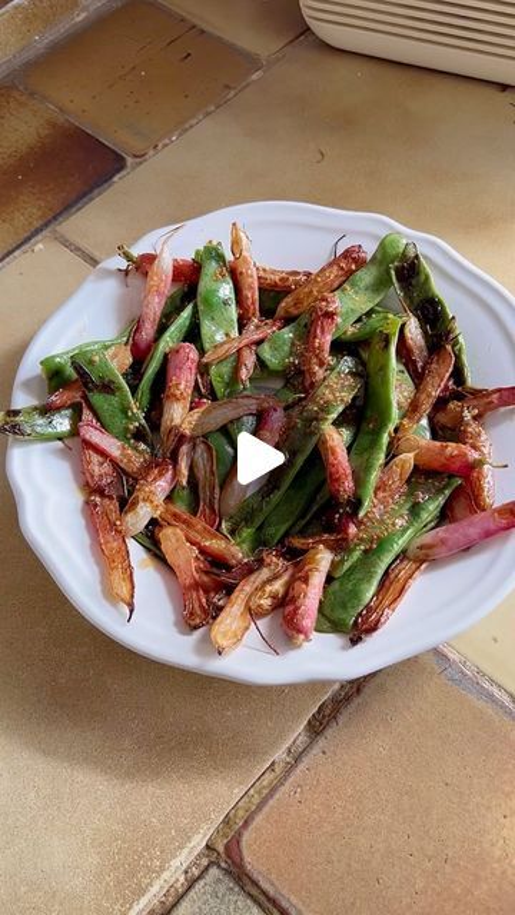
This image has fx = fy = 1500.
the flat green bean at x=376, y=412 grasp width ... 1.7 cm
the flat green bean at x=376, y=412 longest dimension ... 10.5 cm
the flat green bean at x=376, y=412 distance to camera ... 78.7 cm
